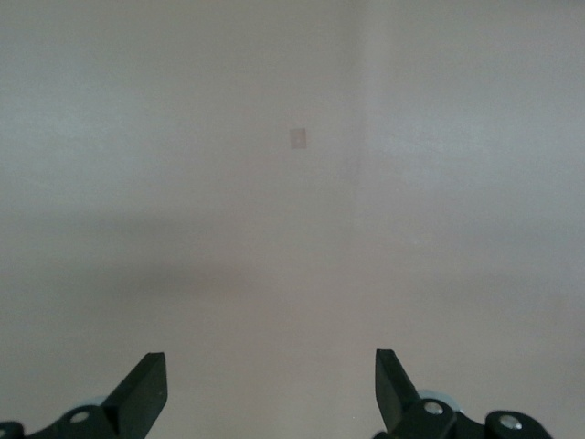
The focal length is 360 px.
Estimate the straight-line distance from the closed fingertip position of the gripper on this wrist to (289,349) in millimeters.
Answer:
442

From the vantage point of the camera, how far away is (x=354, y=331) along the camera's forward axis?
1.905 ft

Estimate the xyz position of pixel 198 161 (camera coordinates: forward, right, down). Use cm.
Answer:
(53.7, -14.6, -9.4)

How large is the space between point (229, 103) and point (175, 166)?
125mm

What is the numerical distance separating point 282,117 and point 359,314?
33.4 centimetres

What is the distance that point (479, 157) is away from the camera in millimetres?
551

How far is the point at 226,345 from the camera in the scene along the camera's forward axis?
0.577m

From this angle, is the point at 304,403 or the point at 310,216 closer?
the point at 310,216

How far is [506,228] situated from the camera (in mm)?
567

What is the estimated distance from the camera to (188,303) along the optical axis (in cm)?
56.6

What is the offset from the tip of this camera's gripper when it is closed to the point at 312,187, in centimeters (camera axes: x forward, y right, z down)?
(38.4, 3.6, -11.8)

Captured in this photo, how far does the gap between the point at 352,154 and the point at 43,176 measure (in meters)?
0.471

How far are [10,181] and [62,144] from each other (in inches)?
3.88

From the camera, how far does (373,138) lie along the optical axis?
0.542 metres

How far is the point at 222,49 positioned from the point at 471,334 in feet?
1.967

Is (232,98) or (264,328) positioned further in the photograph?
(264,328)

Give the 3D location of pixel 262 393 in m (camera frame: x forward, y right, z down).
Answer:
(0.590, -0.054, 0.285)

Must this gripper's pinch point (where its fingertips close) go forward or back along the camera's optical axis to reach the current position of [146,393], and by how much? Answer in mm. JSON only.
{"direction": "back", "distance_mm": 34}

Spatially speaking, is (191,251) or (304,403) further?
(304,403)

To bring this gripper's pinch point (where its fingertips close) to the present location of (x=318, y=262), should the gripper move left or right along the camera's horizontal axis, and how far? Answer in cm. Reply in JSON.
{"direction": "right", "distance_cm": 4.7}

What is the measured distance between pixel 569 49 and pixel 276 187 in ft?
1.611

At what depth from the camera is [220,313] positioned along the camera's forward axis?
0.569m

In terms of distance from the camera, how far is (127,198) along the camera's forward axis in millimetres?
541

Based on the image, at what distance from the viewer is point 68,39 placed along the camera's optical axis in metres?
0.508

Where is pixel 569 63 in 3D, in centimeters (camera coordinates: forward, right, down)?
(53.7, 41.8, -24.4)
